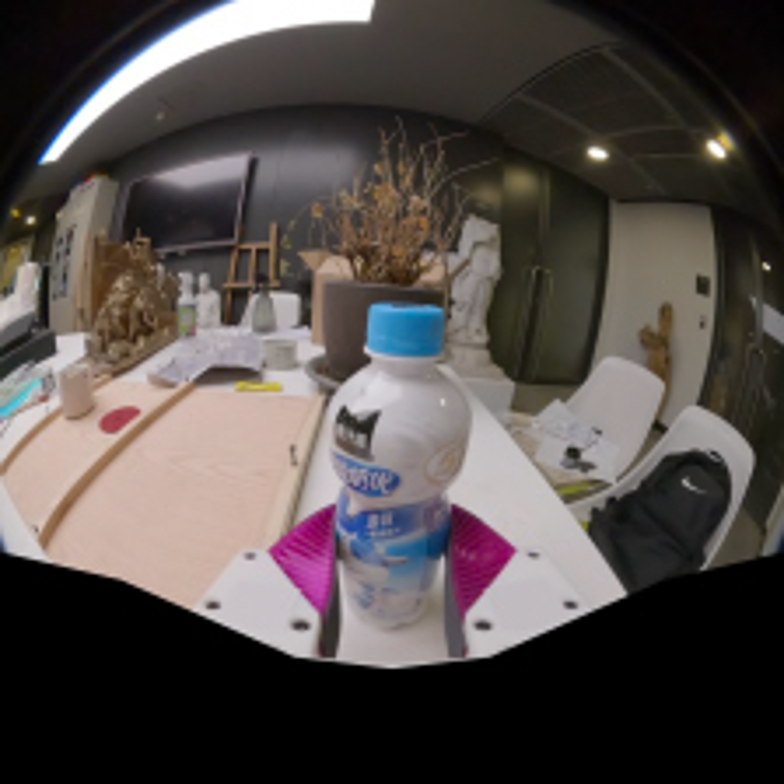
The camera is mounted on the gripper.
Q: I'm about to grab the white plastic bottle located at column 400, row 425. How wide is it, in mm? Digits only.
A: 42
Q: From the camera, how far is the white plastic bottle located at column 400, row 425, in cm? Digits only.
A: 9.3
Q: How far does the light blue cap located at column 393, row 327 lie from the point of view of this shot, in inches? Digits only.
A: 3.7
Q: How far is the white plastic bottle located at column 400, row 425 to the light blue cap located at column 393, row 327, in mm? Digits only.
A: 30
